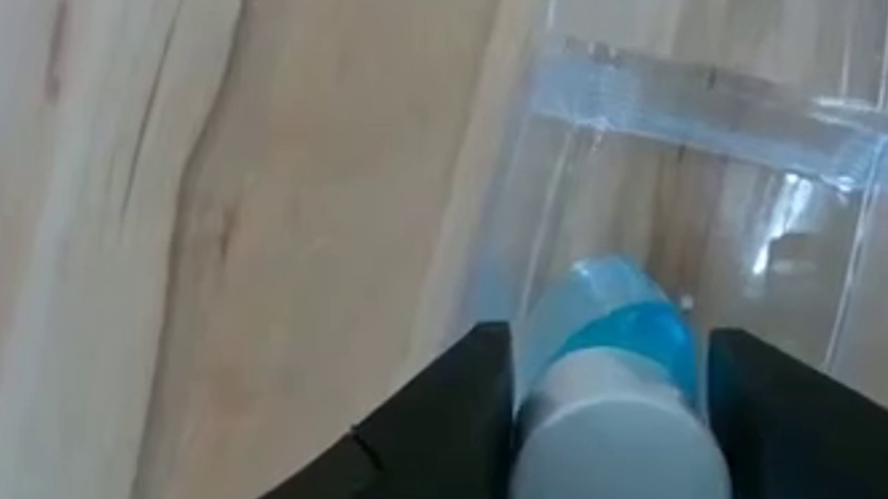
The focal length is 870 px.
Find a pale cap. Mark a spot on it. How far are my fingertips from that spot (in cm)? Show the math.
Where the fingertips would meet: pixel (611, 361), depth ~ 11.0 cm
Pale cap: pixel (602, 457), depth ~ 9.1 cm
Forward = object depth - fingertip depth = 9.1 - 11.0 = -1.9 cm
Right of the fingertips ~ -0.3 cm
Down from the fingertips ~ 0.7 cm
Distance = sqrt(forward**2 + right**2 + down**2) = sqrt((-1.9)**2 + (-0.3)**2 + 0.7**2) = 2.0 cm
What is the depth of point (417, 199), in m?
0.19
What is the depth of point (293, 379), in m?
0.19
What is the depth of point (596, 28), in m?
0.18
